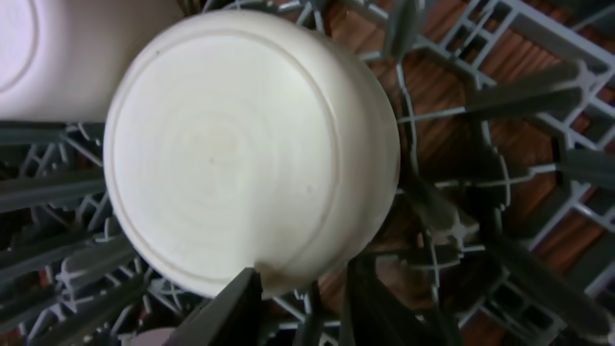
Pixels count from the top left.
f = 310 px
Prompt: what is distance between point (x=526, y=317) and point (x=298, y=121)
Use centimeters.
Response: approx. 17.2 cm

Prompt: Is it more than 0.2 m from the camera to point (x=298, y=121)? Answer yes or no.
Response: no

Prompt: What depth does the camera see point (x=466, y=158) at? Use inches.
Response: approx. 6.3 in

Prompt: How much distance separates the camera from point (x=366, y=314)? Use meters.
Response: approx. 0.076 m

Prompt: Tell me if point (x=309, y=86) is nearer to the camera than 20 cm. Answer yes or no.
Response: yes

